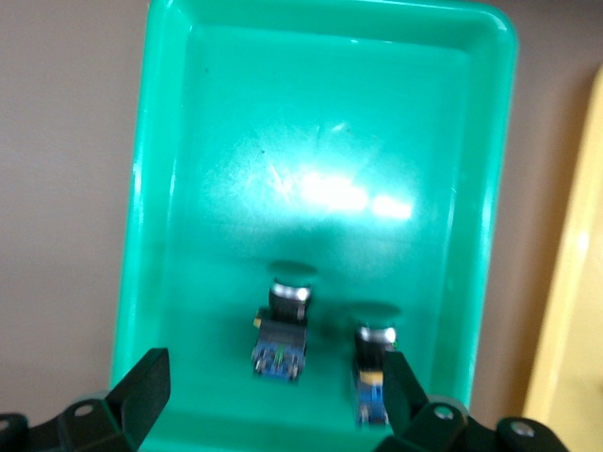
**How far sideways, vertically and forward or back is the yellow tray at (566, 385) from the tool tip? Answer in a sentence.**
Reaching the yellow tray at (566, 385) means the fingers travel 20.9 cm right, 7.1 cm down and 9.8 cm forward.

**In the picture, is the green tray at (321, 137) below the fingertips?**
No.

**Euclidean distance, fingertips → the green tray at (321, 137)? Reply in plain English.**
Straight-line range from the fingertips to the green tray at (321, 137): 16.9 cm.

